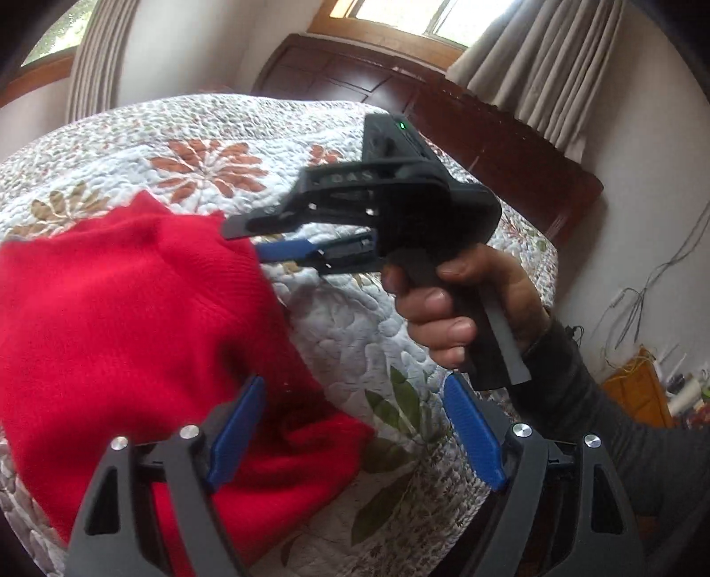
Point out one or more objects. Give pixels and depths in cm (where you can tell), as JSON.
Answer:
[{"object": "sleeve", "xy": [621, 421]}, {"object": "floral quilt", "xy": [350, 323], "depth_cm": 22.9}, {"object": "dark wooden headboard", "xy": [488, 132], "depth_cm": 80.0}, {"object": "red knit garment", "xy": [132, 310]}]

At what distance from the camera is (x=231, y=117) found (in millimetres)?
348

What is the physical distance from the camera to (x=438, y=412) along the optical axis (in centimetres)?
22.2

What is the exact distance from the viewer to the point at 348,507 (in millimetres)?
139

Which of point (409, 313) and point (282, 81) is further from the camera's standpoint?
point (282, 81)

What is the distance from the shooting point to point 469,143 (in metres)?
0.85

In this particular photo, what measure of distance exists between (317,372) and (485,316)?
121 mm

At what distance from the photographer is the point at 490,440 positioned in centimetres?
7.2

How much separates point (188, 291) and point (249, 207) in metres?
0.16

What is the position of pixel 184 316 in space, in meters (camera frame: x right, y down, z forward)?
(-0.096, 0.008, 0.133)

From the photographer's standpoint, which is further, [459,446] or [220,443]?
[459,446]

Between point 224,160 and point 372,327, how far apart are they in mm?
281

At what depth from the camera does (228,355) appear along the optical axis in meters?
0.13

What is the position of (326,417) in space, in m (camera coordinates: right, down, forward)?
(-0.017, 0.071, 0.157)

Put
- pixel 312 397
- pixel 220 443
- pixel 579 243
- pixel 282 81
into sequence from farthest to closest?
pixel 282 81, pixel 579 243, pixel 312 397, pixel 220 443

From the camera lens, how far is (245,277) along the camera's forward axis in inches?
5.86

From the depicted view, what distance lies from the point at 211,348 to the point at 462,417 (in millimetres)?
125

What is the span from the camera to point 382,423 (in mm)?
185
